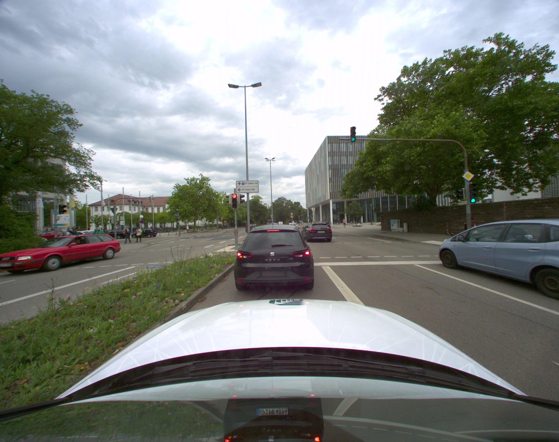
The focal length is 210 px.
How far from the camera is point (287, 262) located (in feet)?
13.7

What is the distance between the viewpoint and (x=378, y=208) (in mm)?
65849

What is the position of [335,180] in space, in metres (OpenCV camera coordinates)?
(16.50, -12.08, 66.19)

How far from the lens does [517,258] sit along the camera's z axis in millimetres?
4497

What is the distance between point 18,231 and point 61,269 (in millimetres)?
13462

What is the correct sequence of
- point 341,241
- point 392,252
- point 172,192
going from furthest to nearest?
point 172,192
point 341,241
point 392,252

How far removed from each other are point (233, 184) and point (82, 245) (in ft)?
30.4

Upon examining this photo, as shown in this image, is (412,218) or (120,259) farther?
(412,218)

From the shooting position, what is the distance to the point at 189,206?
1655 inches

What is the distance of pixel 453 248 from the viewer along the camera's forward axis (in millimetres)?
6218

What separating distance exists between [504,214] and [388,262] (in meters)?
11.9

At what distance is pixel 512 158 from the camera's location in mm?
17165

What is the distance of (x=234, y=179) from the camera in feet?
52.8

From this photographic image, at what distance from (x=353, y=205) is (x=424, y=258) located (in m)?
43.6

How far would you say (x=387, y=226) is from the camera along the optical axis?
25.4 meters

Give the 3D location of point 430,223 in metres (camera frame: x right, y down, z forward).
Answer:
(13.24, 0.29, 18.85)

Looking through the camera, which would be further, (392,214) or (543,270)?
(392,214)

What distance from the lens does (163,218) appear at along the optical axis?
57.6 meters

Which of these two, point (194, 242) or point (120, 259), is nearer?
point (120, 259)

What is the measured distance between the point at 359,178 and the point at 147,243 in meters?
23.5

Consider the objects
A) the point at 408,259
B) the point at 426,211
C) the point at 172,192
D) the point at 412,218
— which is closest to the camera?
the point at 408,259

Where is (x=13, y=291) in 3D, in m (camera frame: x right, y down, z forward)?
(-7.39, 1.92, 5.71)

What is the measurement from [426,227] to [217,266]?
20.2 meters
